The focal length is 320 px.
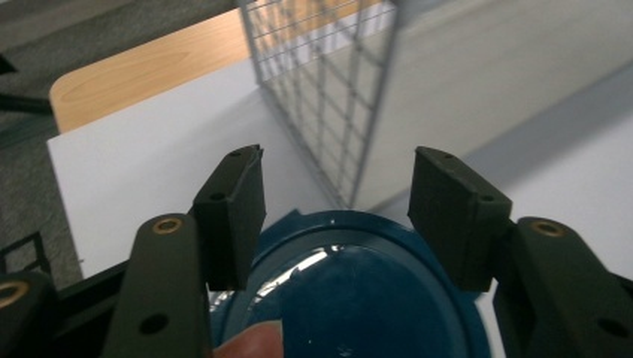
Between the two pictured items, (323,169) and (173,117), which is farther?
(173,117)

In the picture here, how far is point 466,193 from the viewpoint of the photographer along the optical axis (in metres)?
0.080

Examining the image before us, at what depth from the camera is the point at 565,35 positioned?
0.324 metres

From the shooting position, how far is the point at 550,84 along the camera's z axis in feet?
0.990

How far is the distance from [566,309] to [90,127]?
13.59 inches

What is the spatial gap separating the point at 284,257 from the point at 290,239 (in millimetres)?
10

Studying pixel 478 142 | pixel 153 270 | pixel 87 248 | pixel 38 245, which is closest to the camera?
pixel 153 270

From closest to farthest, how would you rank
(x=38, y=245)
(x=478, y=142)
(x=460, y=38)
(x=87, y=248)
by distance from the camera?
(x=87, y=248), (x=478, y=142), (x=460, y=38), (x=38, y=245)

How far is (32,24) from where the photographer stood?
1204mm

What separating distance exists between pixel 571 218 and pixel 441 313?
0.553 feet

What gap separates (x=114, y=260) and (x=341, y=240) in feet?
0.582

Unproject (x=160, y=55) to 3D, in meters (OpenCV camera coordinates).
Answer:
(-0.168, -0.134, 0.350)

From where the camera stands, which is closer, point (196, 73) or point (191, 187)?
point (191, 187)

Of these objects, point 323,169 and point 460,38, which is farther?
point 460,38

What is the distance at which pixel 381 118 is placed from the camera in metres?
0.281

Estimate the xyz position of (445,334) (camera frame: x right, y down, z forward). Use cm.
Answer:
(6.8, 8.2, 16.7)

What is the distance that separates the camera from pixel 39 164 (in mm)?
1059

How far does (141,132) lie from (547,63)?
387 mm

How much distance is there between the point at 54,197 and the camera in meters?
1.012

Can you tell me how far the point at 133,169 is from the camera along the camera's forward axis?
27.0cm

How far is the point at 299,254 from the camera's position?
182 mm

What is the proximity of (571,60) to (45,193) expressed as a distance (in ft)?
4.337

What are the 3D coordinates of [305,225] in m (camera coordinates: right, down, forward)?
(-0.006, 0.027, 0.186)
